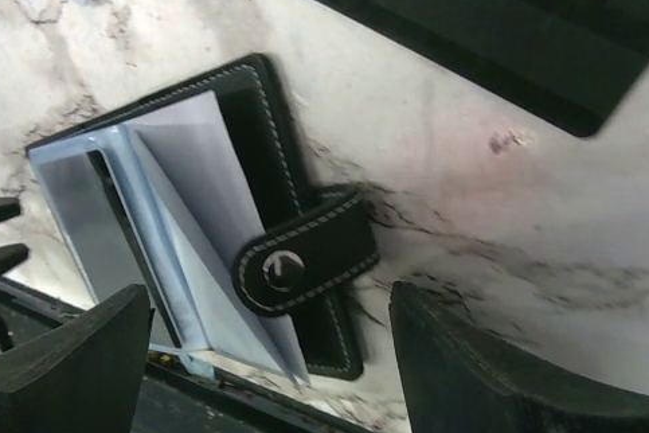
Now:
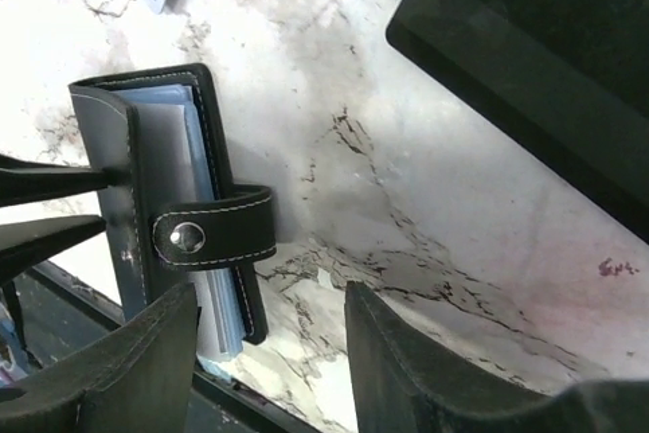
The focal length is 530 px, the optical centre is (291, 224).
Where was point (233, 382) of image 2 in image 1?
[217, 380]
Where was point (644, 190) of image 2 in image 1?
[505, 55]
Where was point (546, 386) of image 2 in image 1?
[475, 284]
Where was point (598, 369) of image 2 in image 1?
[515, 252]
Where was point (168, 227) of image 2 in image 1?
moved
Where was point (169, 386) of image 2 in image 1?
on the gripper
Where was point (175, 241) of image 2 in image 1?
moved
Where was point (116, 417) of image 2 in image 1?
on the gripper
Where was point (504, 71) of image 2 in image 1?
out of view
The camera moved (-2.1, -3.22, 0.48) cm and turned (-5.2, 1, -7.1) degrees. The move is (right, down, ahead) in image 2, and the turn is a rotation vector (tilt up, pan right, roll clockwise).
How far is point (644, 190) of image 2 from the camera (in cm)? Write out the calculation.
Same point in image 1: (505, 55)
Lens distortion: small
Corrected for the turn = (505, 55) rotated by (5.2, -1, 7.1) degrees = (524, 30)
Parallax in y = 30 − 190 = -160 px
Pixels from centre = 30 − 224 = -194 px
Depth = (focal length × move down − pixels from centre × move ahead) / parallax = (530 × (-3.22) − (-194) × 0.48) / (-160) = (-1706.6 − (-93.12)) / (-160) = -1613.48 / (-160) = 10.1 cm
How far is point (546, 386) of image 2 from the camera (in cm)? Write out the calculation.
Same point in image 1: (475, 284)
Lens distortion: small
Corrected for the turn = (475, 284) rotated by (5.2, -1, 7.1) degrees = (458, 257)
Parallax in y = 257 − 386 = -129 px
Pixels from centre = 257 − 224 = 33 px
Depth = (focal length × move down − pixels from centre × move ahead) / parallax = (530 × (-3.22) − 33 × 0.48) / (-129) = (-1706.6 − 15.84) / (-129) = -1722.44 / (-129) = 13.4 cm
